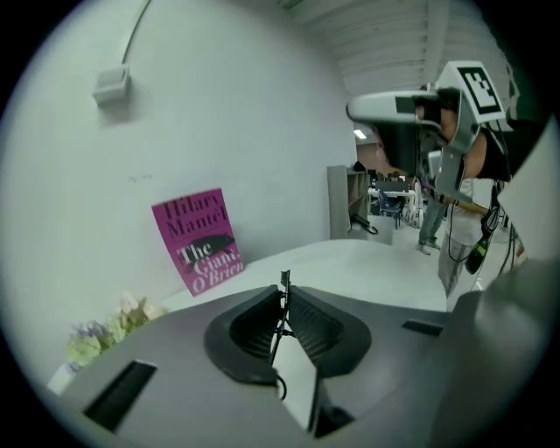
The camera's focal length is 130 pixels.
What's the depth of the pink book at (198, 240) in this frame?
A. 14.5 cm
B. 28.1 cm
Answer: B
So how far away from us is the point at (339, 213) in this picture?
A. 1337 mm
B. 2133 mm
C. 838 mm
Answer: C
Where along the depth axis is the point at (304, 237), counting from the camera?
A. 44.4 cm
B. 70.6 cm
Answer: B
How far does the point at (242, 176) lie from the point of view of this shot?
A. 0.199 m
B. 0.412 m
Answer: B
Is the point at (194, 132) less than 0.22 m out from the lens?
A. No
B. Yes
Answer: A
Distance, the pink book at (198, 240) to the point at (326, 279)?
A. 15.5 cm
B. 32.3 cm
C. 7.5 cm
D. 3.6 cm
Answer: B
